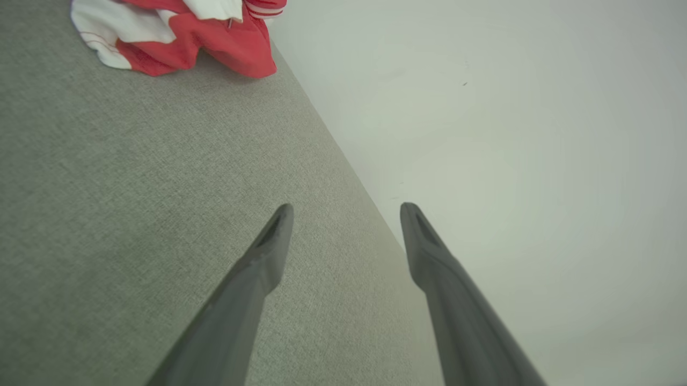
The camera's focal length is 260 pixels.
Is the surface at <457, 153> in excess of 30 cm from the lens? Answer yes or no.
yes

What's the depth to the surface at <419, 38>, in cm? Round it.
The depth is 49 cm.

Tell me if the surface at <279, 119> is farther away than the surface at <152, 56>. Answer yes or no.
yes

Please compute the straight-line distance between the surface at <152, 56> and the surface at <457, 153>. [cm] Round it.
Looks like 59 cm.

